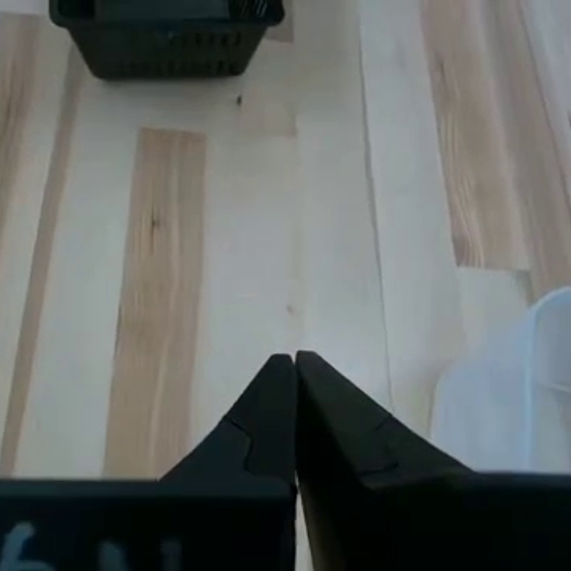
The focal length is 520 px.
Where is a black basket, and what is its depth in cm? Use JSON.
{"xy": [135, 45], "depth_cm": 26.8}
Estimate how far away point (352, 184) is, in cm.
29.3
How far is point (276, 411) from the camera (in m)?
0.08
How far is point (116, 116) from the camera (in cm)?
29.1
